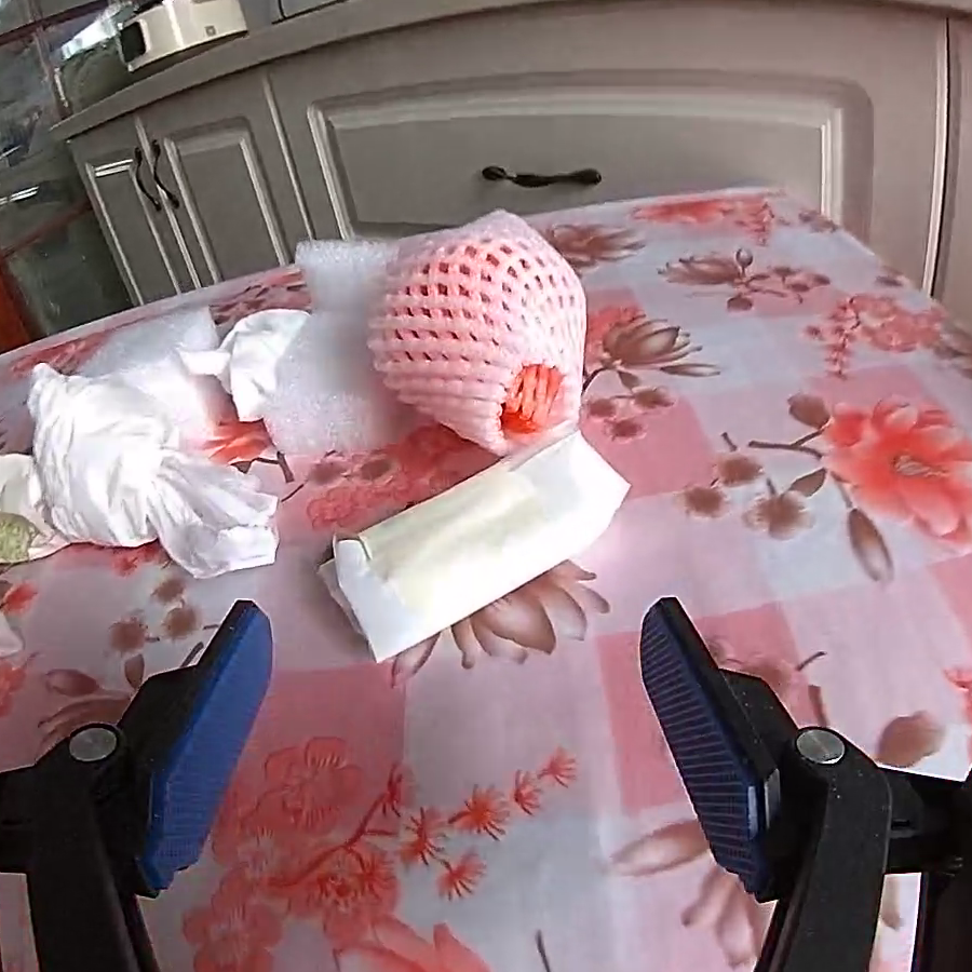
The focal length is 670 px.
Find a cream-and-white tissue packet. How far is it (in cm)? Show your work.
Location: (423, 570)
Edge pixels: (346, 608), (613, 469)
Span in the image = √((613 − 346)² + (608 − 469)²) = 301 px
True span ≈ 9.4 cm
Distance = focal length × true span ÷ span in the image = 670 × 9.4 ÷ 301 = 20.9 cm
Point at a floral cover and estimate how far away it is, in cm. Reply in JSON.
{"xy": [459, 906], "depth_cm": 13.2}
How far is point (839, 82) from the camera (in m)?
0.375
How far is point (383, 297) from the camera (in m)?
0.243
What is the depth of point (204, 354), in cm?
29.6
